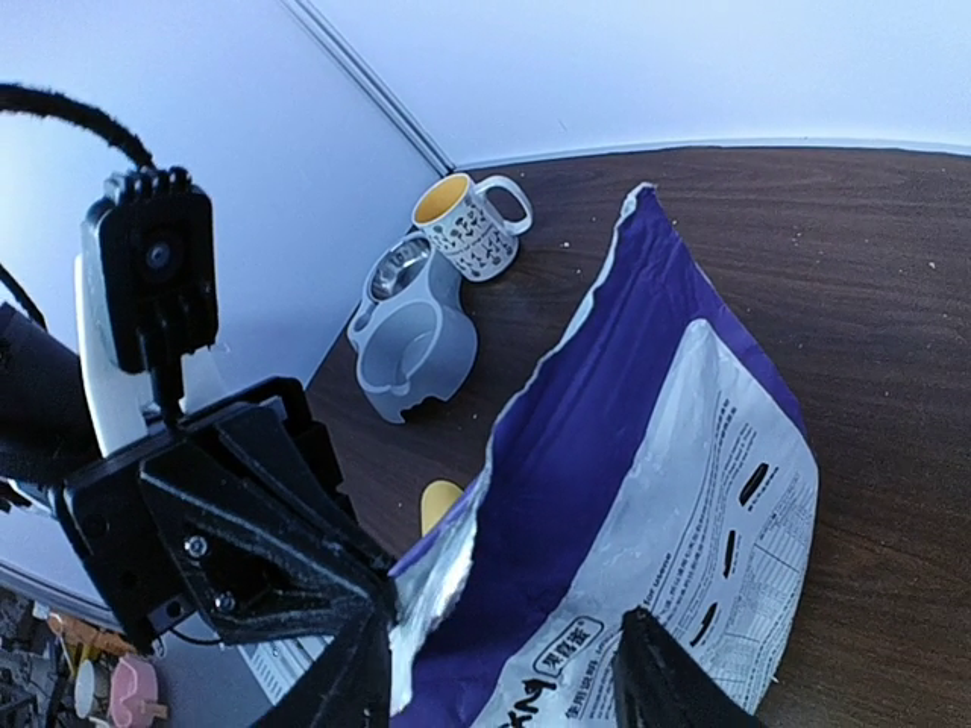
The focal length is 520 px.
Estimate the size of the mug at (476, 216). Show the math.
Actual size ≈ 13.4 cm
Edge pixels: (441, 181), (515, 255)
Size in pixels = √((515 − 441)² + (255 − 181)²) = 105 px
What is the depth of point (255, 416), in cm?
14.5
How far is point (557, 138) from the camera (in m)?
0.742
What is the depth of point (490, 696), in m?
0.113
